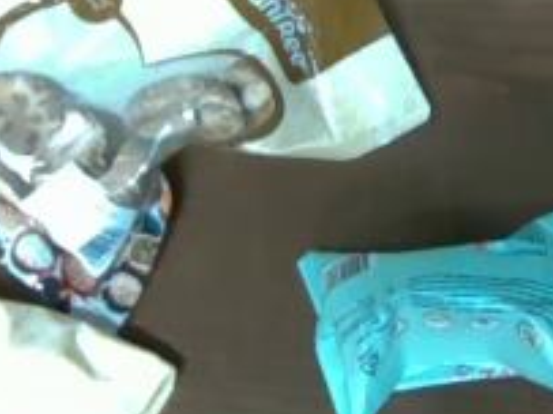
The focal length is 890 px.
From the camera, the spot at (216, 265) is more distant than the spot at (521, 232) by 0.060 meters.
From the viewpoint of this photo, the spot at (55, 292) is 0.421 meters away.
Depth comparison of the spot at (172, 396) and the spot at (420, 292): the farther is the spot at (172, 396).
